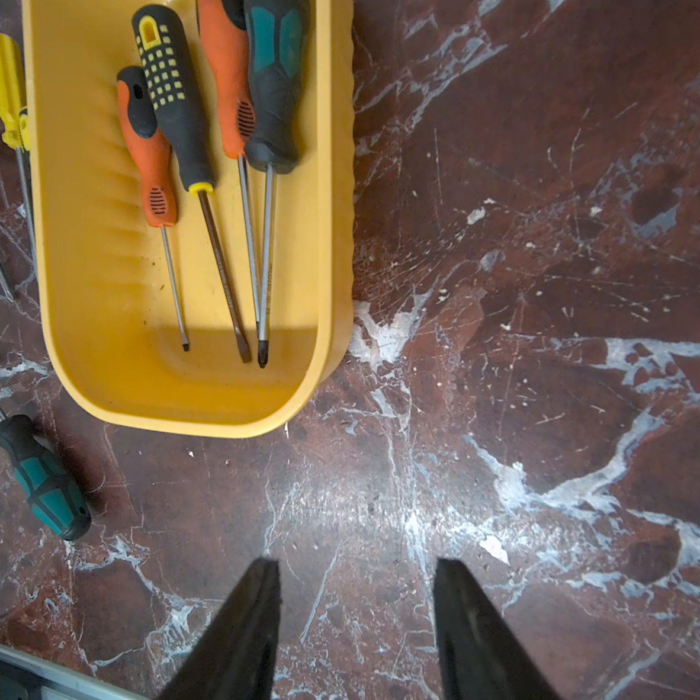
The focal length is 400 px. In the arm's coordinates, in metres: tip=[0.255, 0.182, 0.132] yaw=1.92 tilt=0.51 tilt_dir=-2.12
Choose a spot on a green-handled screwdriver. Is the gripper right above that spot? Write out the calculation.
Green-handled screwdriver: at (57, 503)
Spot straight below the gripper: (435, 430)
Offset right in the picture ≈ -0.257 m
Offset up in the picture ≈ -0.066 m
Picture right, in the arm's axes = (cos(yaw), sin(yaw)) = (cos(1.92), sin(1.92)) = (-0.342, 0.940)
Picture up, in the arm's axes = (-sin(yaw), cos(yaw)) = (-0.940, -0.342)
Move = offset right × picture right + offset up × picture up = -0.257 × (-0.342, 0.940) + (-0.066) × (-0.940, -0.342) = (0.150, -0.219) m
Target = tip + move = (0.255, 0.182) + (0.150, -0.219) = (0.405, -0.037) m
Length of the move = √(0.150² + (-0.219)²) = 0.265 m
Lined up (within 0.02 m)? 0.265 ≥ 0.02, so no
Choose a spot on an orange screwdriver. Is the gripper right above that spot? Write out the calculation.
Orange screwdriver: at (148, 145)
Spot straight below the gripper: (435, 430)
Offset right in the picture ≈ -0.164 m
Offset up in the picture ≈ 0.149 m
Picture right, in the arm's axes = (cos(yaw), sin(yaw)) = (cos(1.92), sin(1.92)) = (-0.342, 0.940)
Picture up, in the arm's axes = (-sin(yaw), cos(yaw)) = (-0.940, -0.342)
Move = offset right × picture right + offset up × picture up = -0.164 × (-0.342, 0.940) + 0.149 × (-0.940, -0.342) = (-0.084, -0.205) m
Target = tip + move = (0.255, 0.182) + (-0.084, -0.205) = (0.171, -0.023) m
Length of the move = √((-0.084)² + (-0.205)²) = 0.222 m
Lined up (within 0.02 m)? 0.222 ≥ 0.02, so no
